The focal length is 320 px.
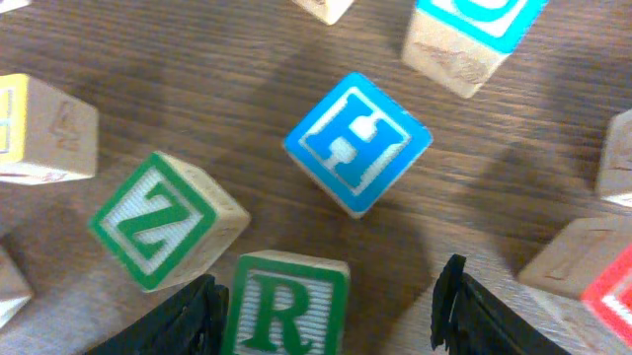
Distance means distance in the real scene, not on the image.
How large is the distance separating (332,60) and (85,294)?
5.16 inches

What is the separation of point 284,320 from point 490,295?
50 mm

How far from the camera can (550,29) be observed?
0.12 m

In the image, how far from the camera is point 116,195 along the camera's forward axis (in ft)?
0.31

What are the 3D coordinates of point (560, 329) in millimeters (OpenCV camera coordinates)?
(79, 49, 102)

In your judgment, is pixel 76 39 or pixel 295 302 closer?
pixel 295 302

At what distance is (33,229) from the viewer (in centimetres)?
12.8

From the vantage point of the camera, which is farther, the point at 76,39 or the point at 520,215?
the point at 76,39

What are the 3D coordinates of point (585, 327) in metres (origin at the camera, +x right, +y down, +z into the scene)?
(0.075, 0.042, 0.088)

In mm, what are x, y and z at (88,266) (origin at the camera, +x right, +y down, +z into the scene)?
(-87, 35, 123)

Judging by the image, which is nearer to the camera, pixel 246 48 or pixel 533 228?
pixel 533 228

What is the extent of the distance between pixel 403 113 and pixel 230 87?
74 millimetres

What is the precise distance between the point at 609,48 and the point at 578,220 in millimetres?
65

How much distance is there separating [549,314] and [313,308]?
80 millimetres

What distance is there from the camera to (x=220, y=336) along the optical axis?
91 millimetres

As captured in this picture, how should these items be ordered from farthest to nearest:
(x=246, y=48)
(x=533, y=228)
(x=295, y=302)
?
(x=246, y=48) > (x=533, y=228) > (x=295, y=302)

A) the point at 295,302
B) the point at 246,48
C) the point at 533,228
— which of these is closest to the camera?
the point at 295,302

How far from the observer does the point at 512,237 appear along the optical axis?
10.8 centimetres

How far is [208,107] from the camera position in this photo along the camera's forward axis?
12.9 centimetres

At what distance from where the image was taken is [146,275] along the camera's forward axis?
0.09 meters

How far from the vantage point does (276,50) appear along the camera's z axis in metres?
0.13

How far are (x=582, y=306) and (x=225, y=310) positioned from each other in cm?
9.6

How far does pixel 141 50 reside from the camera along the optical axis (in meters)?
0.14
